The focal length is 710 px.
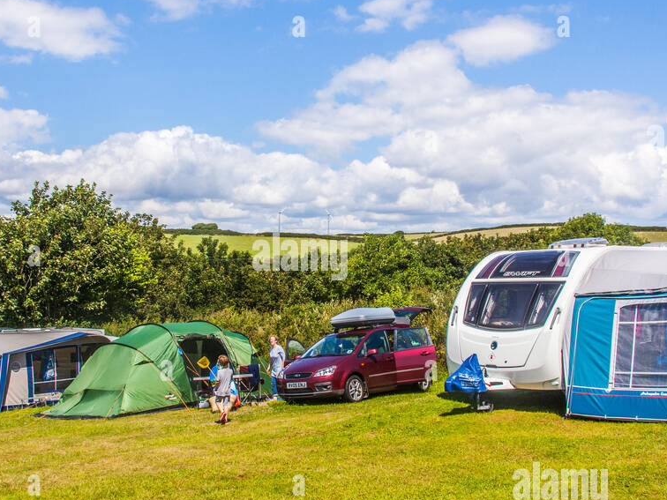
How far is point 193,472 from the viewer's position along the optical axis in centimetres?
1014

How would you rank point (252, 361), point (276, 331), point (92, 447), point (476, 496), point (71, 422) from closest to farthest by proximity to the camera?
1. point (476, 496)
2. point (92, 447)
3. point (71, 422)
4. point (252, 361)
5. point (276, 331)

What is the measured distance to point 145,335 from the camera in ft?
57.4

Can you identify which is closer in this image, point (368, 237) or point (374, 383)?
point (374, 383)

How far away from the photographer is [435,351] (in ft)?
62.5

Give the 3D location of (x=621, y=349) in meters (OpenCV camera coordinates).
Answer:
(4.91, 1.72, 12.31)

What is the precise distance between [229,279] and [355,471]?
138ft

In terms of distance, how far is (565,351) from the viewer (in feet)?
42.6

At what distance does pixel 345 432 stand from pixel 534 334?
12.8 feet

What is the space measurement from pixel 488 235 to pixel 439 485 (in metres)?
67.0

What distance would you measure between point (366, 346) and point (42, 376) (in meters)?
10.6

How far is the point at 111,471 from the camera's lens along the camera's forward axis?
10383 millimetres

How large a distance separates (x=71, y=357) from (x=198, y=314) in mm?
17222

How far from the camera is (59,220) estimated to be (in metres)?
34.0

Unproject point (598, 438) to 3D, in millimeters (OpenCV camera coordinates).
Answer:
(4088, 2927, 11017)

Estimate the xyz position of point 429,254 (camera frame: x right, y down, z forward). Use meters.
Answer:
(7.77, 0.43, 58.57)

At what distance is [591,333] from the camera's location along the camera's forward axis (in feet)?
41.4

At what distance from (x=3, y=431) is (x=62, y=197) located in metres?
25.4

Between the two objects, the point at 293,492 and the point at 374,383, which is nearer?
the point at 293,492

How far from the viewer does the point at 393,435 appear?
482 inches

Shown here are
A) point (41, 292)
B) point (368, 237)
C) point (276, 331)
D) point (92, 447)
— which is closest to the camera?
point (92, 447)

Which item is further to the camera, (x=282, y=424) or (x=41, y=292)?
(x=41, y=292)

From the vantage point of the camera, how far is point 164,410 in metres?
16.6
